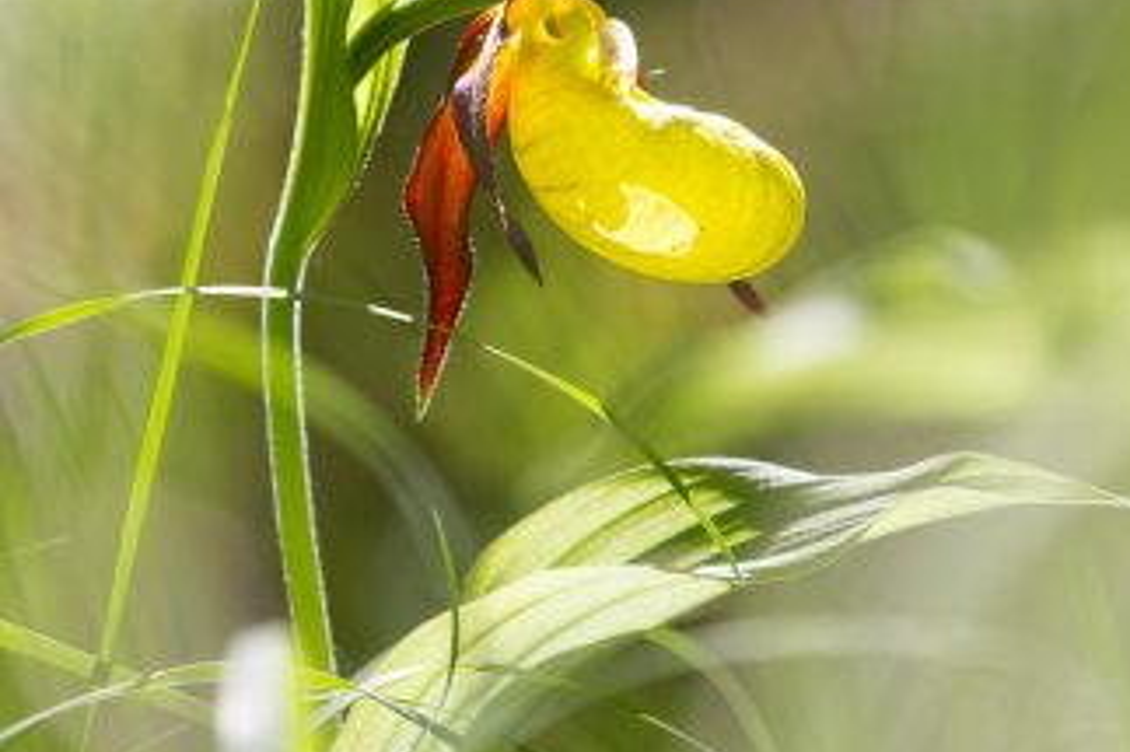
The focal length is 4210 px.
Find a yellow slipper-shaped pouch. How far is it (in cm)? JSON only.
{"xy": [638, 155], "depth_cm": 44.5}
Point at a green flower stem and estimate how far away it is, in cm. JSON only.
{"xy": [292, 288], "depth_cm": 42.4}
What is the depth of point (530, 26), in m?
0.442
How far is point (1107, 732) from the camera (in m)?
0.454
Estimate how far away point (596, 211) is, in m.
0.448
